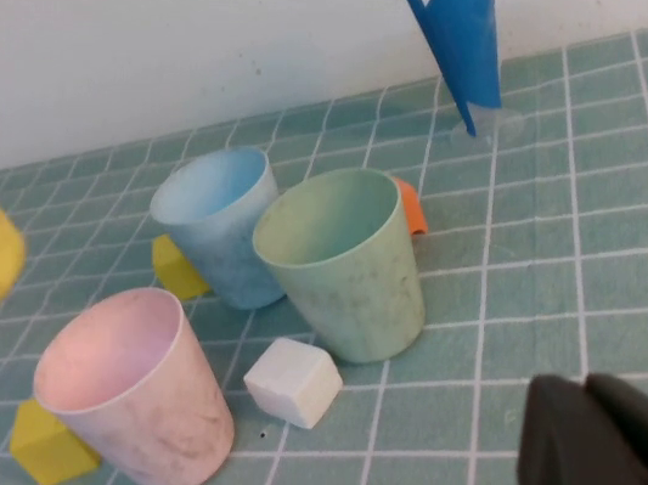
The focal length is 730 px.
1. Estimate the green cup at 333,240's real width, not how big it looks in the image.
7.0 centimetres
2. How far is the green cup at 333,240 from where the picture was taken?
42.3 centimetres
